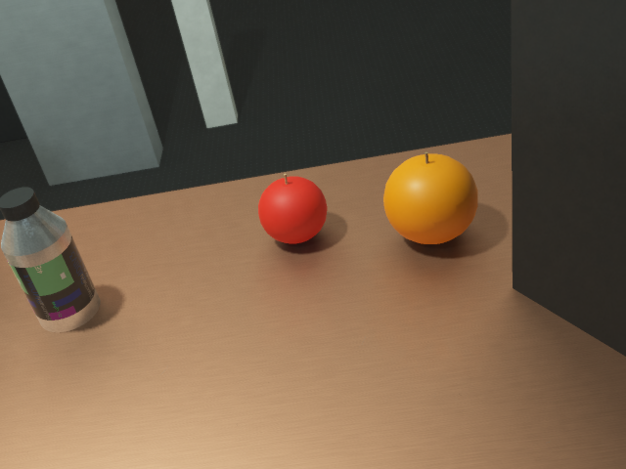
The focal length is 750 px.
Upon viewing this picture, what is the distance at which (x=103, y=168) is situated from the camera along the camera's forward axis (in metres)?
2.213

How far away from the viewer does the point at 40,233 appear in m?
0.602

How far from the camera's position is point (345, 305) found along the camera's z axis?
0.622 meters

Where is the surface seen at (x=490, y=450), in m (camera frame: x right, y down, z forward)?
(0.115, 0.140, 0.490)

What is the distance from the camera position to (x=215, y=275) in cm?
68.2

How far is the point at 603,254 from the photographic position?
50.6 centimetres

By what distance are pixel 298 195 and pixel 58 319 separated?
0.237m

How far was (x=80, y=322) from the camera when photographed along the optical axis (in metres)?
0.653

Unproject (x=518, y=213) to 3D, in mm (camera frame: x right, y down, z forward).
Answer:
(151, -15, 557)

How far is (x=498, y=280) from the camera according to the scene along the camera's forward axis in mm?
617

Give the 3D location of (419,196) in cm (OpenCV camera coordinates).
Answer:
(8.7, -3.1, 62.1)

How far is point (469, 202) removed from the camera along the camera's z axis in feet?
2.068

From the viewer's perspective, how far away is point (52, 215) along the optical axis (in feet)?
2.028
